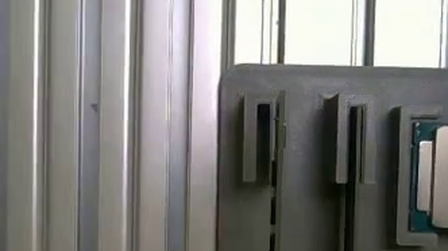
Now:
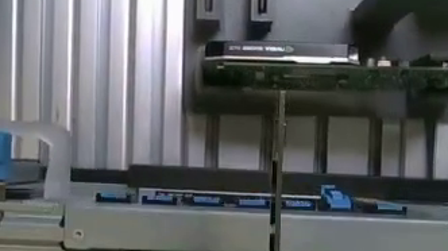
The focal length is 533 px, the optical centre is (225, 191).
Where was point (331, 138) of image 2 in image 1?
out of view
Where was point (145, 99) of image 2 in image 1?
out of view
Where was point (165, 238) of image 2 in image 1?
out of view
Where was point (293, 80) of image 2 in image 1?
out of view
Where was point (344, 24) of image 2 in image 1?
out of view
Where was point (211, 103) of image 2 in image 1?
out of view
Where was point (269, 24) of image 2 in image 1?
out of view
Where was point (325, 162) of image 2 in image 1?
out of view
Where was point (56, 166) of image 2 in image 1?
out of view
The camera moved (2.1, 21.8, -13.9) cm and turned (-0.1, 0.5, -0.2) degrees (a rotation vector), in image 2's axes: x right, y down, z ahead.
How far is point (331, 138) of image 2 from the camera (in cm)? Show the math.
In image 1: out of view, so can't triangulate
Depth by eye ~ 38.4 cm
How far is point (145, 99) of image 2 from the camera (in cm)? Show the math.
In image 1: out of view, so can't triangulate
Depth by eye ~ 37.9 cm
